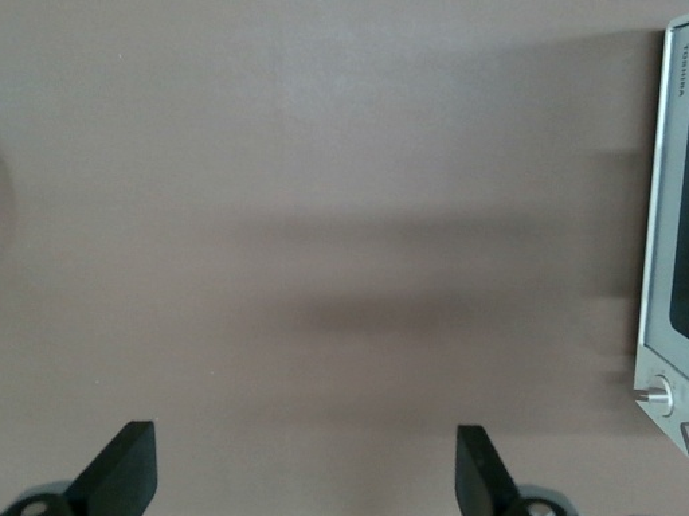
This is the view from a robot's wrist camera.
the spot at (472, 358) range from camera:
21.8 inches.
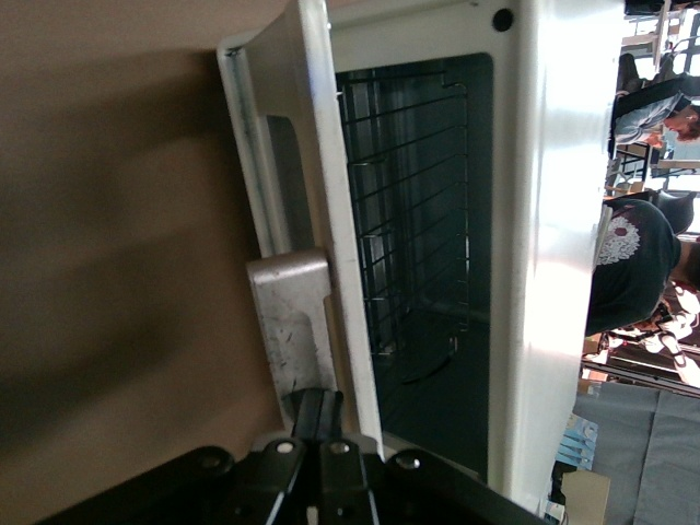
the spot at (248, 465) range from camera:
4.0 inches.
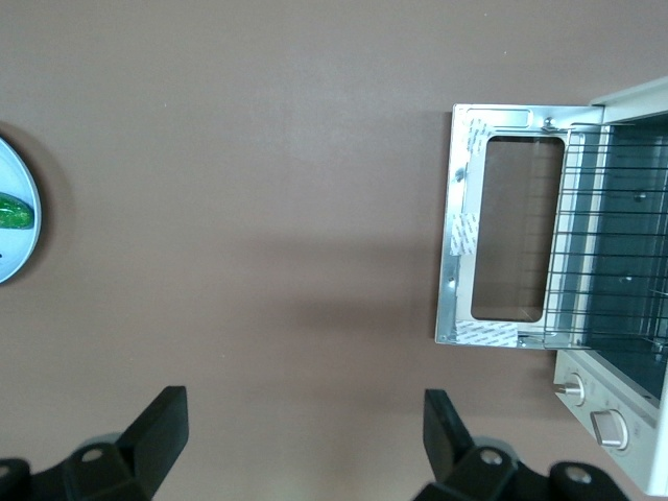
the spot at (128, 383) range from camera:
22.5 inches.
